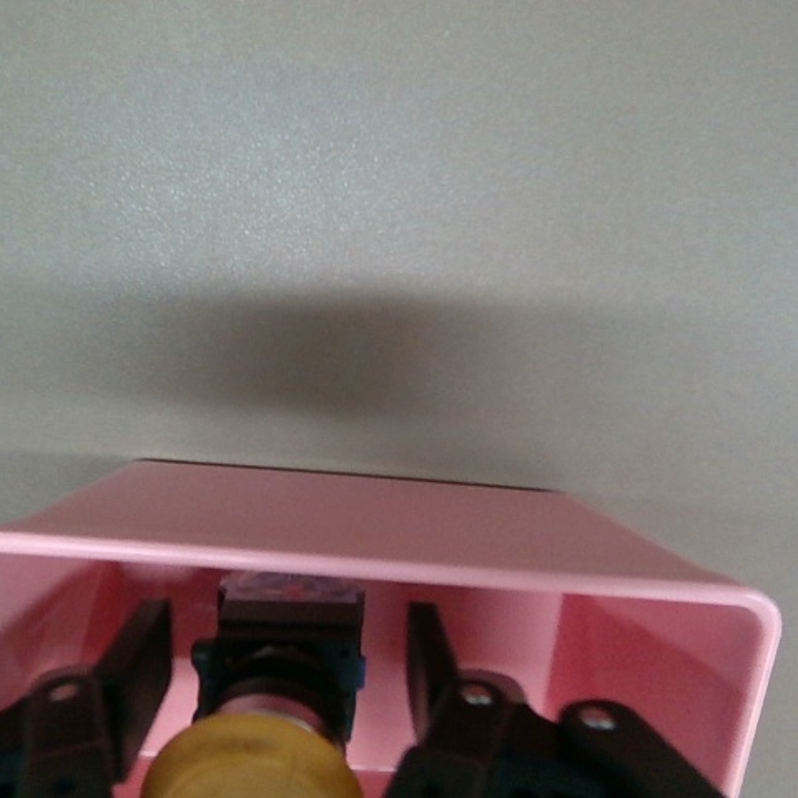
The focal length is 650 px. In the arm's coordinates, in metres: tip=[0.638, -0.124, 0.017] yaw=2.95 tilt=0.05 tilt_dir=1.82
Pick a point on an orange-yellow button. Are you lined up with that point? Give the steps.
Orange-yellow button: at (266, 755)
Spot straight below the gripper: (294, 600)
Offset right in the image ≈ -0.002 m
Offset up in the image ≈ 0.014 m (as if seen from straight overhead; perspective puts the point's pixel below the landing spot)
Image right, in the arm's axes = (cos(yaw), sin(yaw)) = (cos(2.95), sin(2.95)) = (-0.982, 0.190)
Image up, in the arm's axes = (-sin(yaw), cos(yaw)) = (-0.190, -0.982)
Move = offset right × image right + offset up × image up = -0.002 × (-0.982, 0.190) + 0.014 × (-0.190, -0.982) = (-0.001, -0.014) m
Target = tip + move = (0.638, -0.124) + (-0.001, -0.014) = (0.637, -0.138) m
Length of the move = √((-0.001)² + (-0.014)²) = 0.014 m
Lined up (within 0.02 m)? 0.014 < 0.02, so yes
